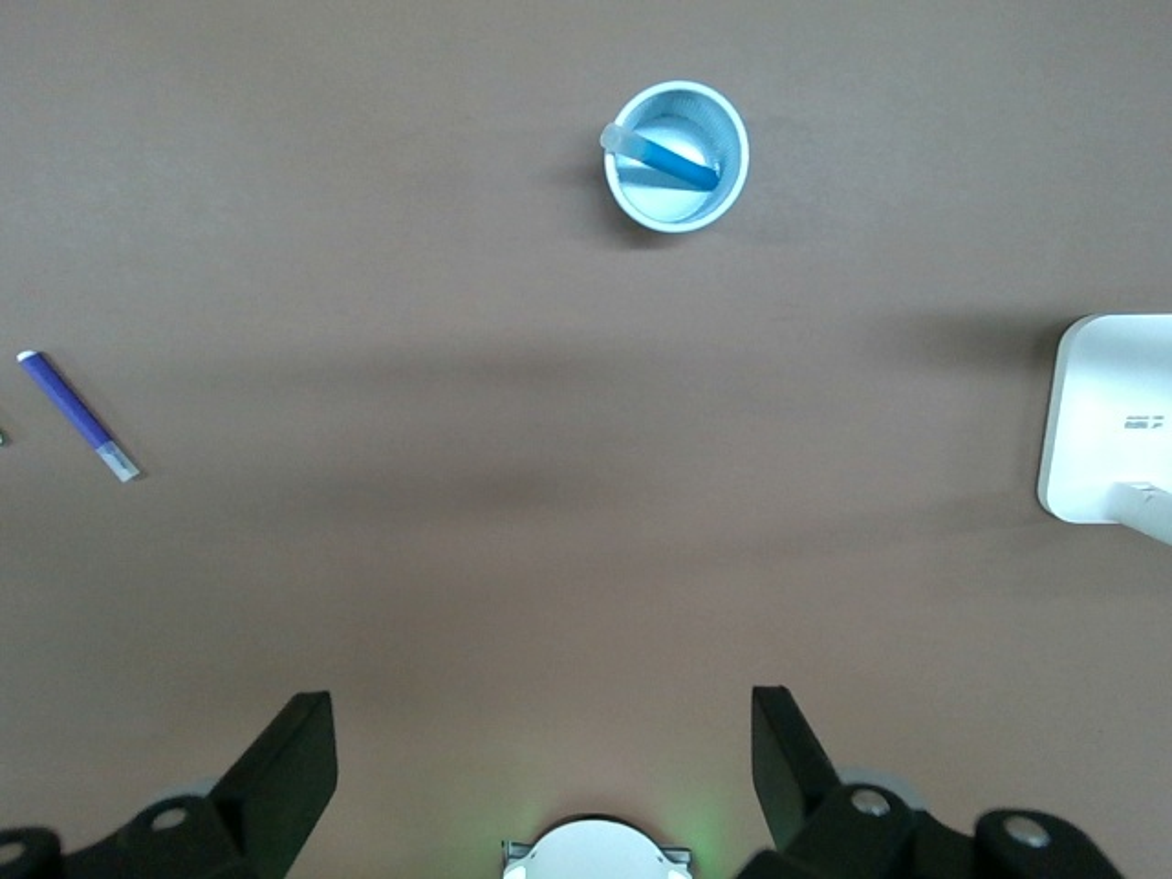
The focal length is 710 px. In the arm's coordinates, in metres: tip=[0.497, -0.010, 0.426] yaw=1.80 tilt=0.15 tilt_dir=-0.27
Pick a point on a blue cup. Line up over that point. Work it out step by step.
Blue cup: pixel (733, 184)
Going straight down, the gripper lands at: (610, 385)
Gap right in the picture ≈ 0.081 m
Gap up in the picture ≈ 0.145 m
Picture right, in the arm's axes = (cos(yaw), sin(yaw)) = (cos(1.80), sin(1.80)) = (-0.227, 0.974)
Picture up, in the arm's axes = (-sin(yaw), cos(yaw)) = (-0.974, -0.227)
Move = gap right * picture right + gap up * picture up = 0.081 * (-0.227, 0.974) + 0.145 * (-0.974, -0.227) = (-0.160, 0.046) m
New position = tip + move = (0.497, -0.010) + (-0.160, 0.046) = (0.337, 0.036) m
Length of the move = sqrt((-0.160)^2 + 0.046^2) = 0.166 m
Lined up before moving (within 0.02 m)? 0.166 >= 0.02, so no
